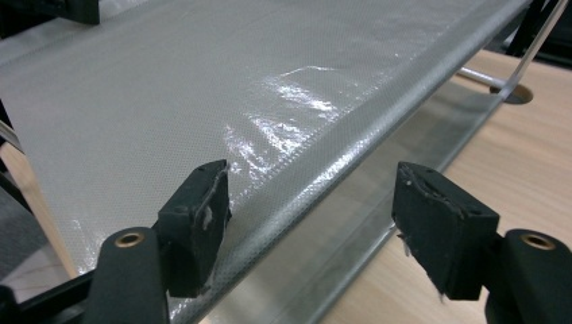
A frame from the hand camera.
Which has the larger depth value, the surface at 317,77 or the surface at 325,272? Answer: surface at 325,272
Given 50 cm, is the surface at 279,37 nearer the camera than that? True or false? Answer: true
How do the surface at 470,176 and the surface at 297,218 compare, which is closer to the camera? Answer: surface at 297,218
